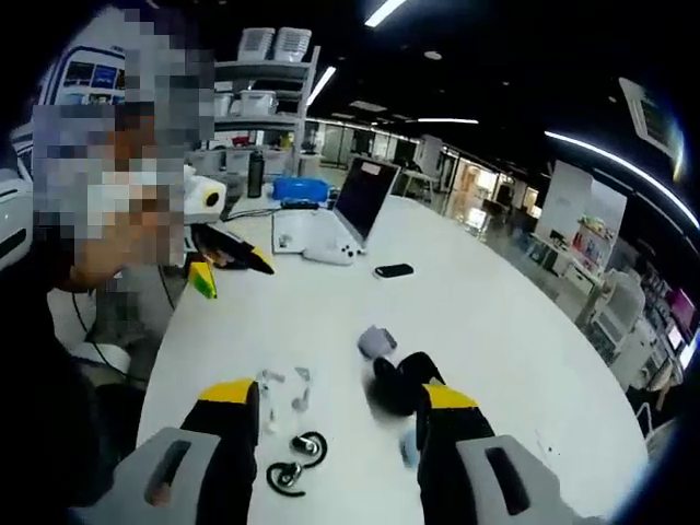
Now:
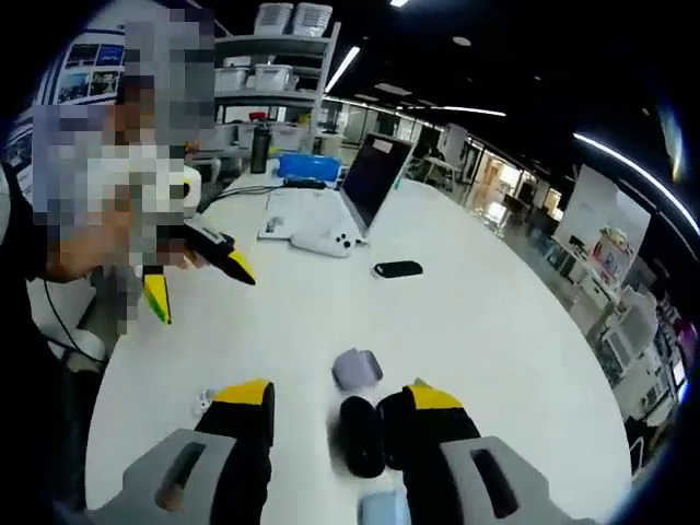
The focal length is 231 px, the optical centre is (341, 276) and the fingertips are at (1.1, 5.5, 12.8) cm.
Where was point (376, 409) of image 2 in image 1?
[397, 368]
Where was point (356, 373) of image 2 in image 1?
[377, 344]
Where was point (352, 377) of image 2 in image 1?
[376, 347]
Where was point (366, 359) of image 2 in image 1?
[383, 334]
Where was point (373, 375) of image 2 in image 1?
[390, 345]
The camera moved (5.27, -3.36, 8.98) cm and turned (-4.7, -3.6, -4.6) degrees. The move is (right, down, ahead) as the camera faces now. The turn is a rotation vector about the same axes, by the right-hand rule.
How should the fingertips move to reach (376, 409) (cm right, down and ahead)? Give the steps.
Match in image 1: (397, 368)
Lens distortion: too large to triangulate
Depth by eye ≈ 23.0 cm
Right of the camera ≈ 4.0 cm
Down from the camera ≈ 15.1 cm
Offset = (right, down, depth) - fingertips = (4.0, 15.1, 23.0) - (1.1, 5.5, 12.8) = (2.9, 9.6, 10.2) cm
Between the fingers? no
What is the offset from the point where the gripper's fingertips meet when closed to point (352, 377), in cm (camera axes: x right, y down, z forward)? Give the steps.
Match in image 1: (376, 347)
Lens distortion: too large to triangulate
Depth by eye ≈ 24.7 cm
Right of the camera ≈ 1.3 cm
Down from the camera ≈ 11.6 cm
Offset = (right, down, depth) - fingertips = (1.3, 11.6, 24.7) - (1.1, 5.5, 12.8) = (0.2, 6.1, 11.9) cm
Between the fingers? no
